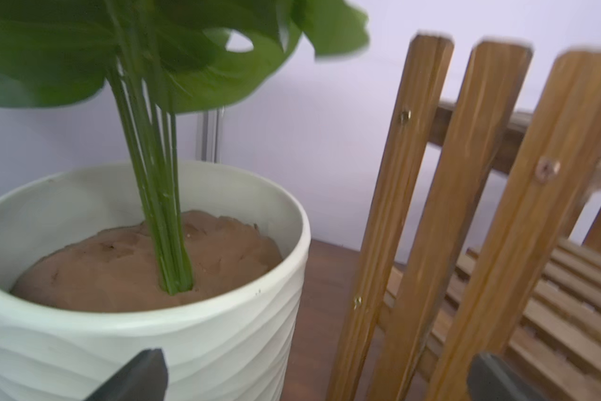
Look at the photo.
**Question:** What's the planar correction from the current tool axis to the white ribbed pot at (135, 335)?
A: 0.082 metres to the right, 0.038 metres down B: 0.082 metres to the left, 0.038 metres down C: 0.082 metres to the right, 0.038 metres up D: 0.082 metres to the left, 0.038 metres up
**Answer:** B

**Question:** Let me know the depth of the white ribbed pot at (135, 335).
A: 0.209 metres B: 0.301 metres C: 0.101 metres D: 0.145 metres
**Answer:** D

